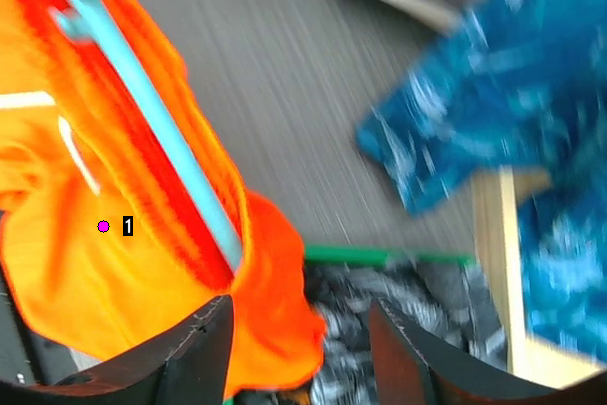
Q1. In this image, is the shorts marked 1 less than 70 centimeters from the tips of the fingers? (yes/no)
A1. yes

